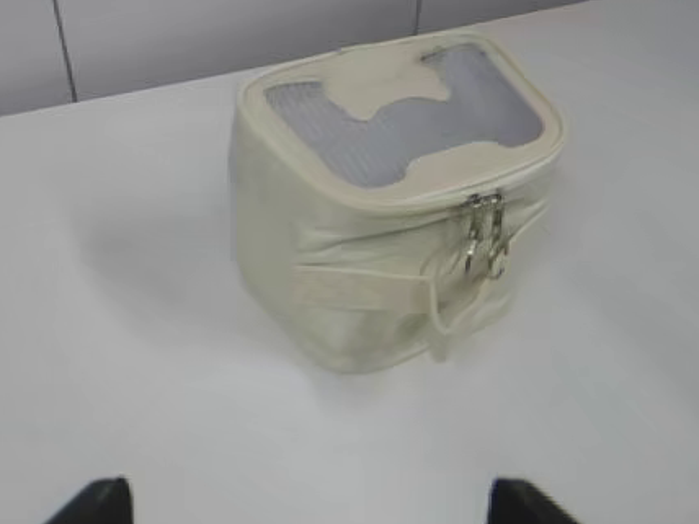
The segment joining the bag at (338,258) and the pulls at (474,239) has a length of 7.8 cm.
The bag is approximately 19.4 cm in width.
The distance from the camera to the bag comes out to 43.0 cm.
